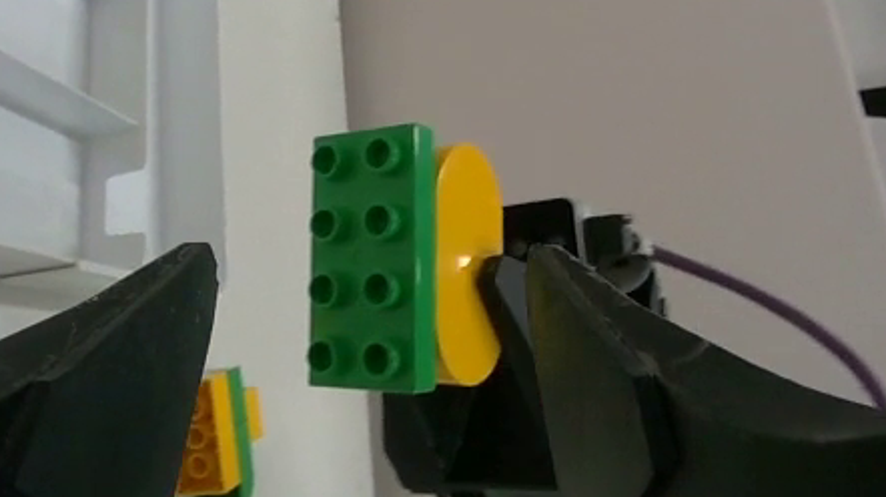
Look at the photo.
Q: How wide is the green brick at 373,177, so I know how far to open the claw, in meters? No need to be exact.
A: It's about 0.03 m across.
